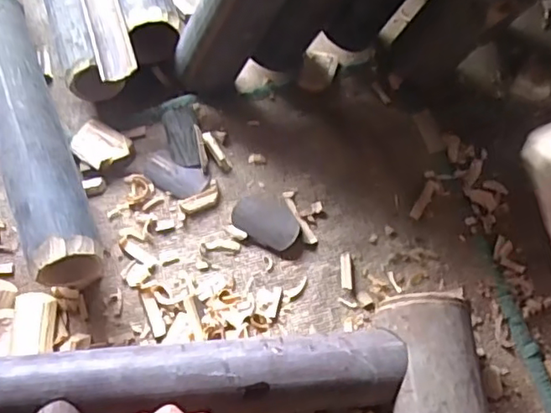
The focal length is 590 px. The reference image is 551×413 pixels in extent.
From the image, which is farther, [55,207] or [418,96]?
[418,96]

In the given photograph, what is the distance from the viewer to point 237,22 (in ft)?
1.743

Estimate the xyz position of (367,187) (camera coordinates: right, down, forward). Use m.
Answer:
(0.091, -0.019, 0.590)

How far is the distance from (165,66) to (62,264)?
0.836 feet

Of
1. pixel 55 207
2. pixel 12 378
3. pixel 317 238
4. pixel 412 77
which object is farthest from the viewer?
pixel 412 77

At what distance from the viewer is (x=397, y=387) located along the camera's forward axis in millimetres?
453

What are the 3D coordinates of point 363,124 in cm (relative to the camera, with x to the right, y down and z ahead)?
(9.2, -8.5, 62.0)

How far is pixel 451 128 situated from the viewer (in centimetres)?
61.6

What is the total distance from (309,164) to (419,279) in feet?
0.513

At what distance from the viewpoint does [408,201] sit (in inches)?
22.91

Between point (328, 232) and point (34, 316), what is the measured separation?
0.279 meters

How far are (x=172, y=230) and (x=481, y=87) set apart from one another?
36.3cm

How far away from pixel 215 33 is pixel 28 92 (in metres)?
0.183

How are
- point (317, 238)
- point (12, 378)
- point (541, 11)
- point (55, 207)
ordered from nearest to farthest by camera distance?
point (12, 378) → point (55, 207) → point (317, 238) → point (541, 11)

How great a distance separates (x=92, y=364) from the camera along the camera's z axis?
45.1 cm

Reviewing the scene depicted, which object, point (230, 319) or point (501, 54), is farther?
point (501, 54)

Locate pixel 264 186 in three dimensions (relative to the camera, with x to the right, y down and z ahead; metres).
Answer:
(-0.011, -0.019, 0.587)

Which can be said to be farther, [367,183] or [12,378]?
[367,183]

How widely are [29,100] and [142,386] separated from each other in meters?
0.288

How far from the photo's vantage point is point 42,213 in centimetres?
49.3

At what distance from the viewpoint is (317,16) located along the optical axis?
601 millimetres

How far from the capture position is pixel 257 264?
55.4cm

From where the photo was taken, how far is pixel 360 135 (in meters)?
0.615
